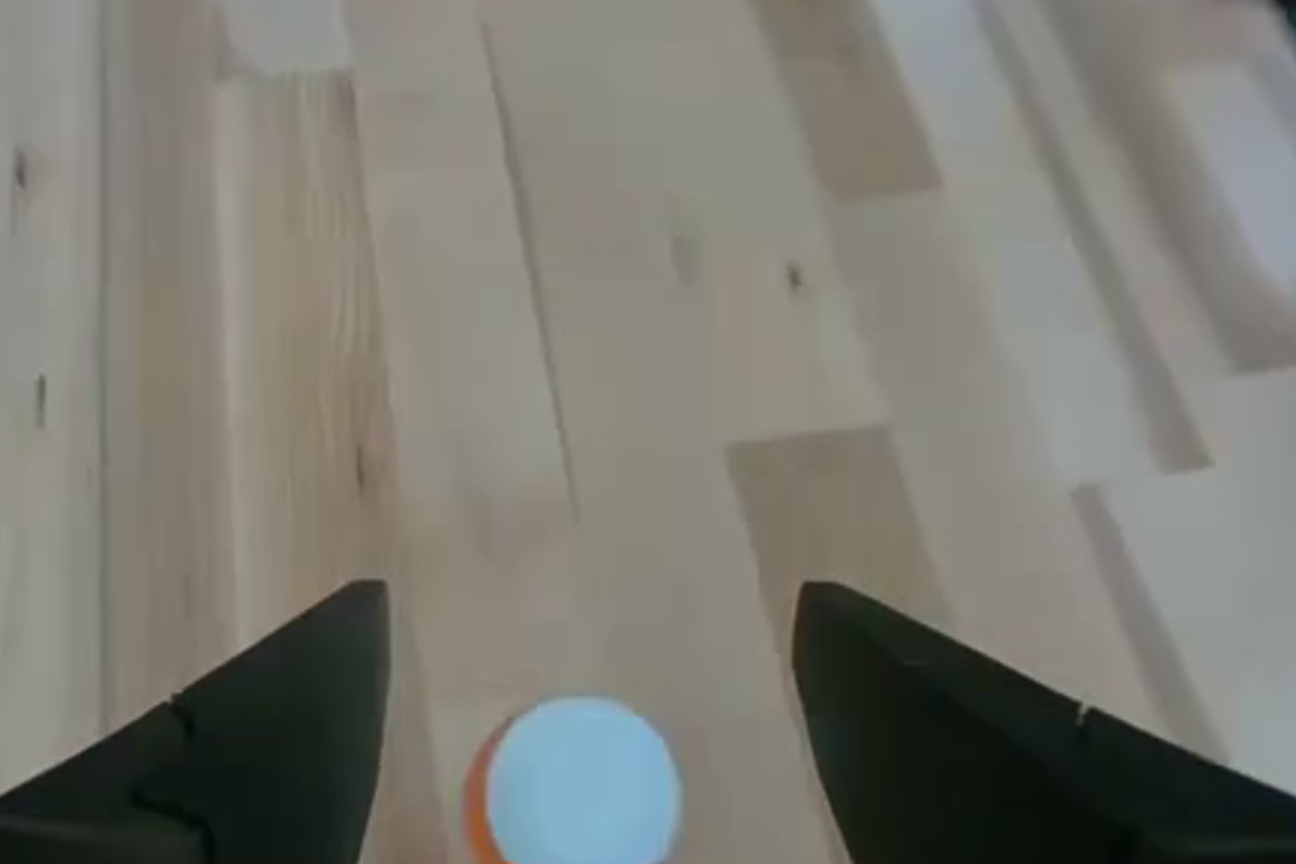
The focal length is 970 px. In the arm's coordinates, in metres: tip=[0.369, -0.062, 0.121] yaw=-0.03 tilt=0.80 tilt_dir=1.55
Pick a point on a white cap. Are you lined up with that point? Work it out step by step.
White cap: pixel (583, 775)
Going straight down, the gripper lands at: (598, 681)
Gap right in the picture ≈ -0.002 m
Gap up in the picture ≈ -0.013 m
Picture right, in the arm's axes = (cos(yaw), sin(yaw)) = (cos(-0.03), sin(-0.03)) = (1.000, -0.030)
Picture up, in the arm's axes = (-sin(yaw), cos(yaw)) = (0.030, 1.000)
Move = gap right * picture right + gap up * picture up = -0.002 * (1.000, -0.030) + (-0.013) * (0.030, 1.000) = (-0.002, -0.013) m
Target = tip + move = (0.369, -0.062) + (-0.002, -0.013) = (0.367, -0.075) m
Distance to move = sqrt((-0.002)^2 + (-0.013)^2) = 0.013 m
Lined up (within 0.02 m)? 0.013 < 0.02, so yes
